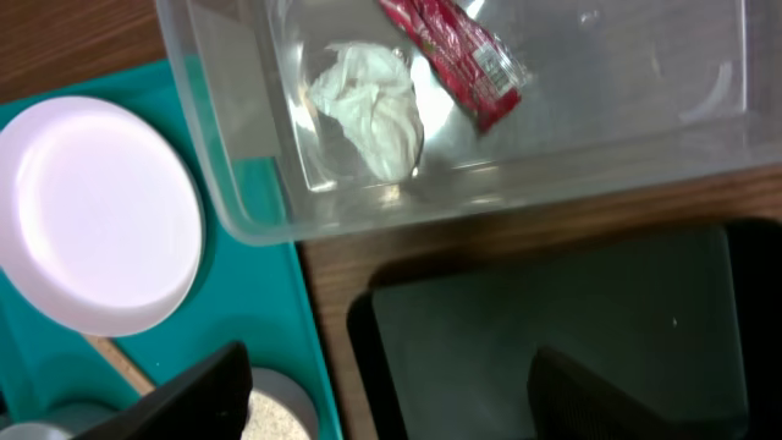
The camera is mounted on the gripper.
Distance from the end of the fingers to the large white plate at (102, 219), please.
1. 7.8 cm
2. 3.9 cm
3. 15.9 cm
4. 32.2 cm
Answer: 4.
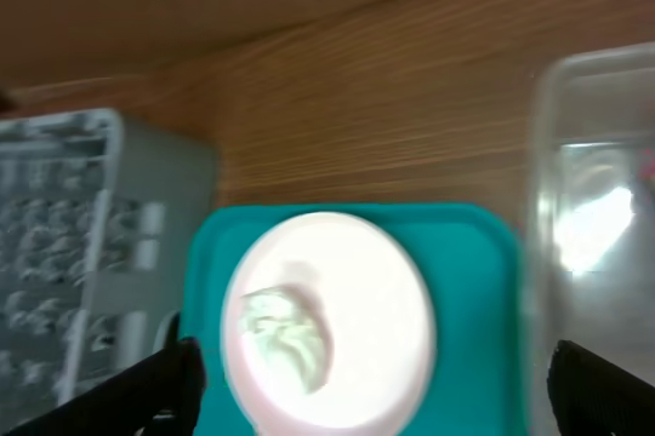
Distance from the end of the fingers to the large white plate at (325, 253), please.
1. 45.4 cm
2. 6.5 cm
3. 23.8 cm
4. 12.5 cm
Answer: 3.
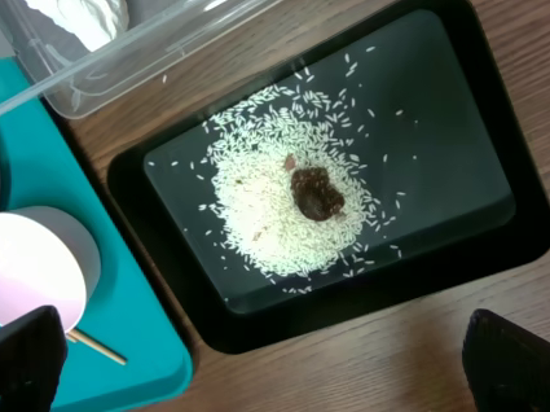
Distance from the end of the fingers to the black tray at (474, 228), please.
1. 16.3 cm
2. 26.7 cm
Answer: 2.
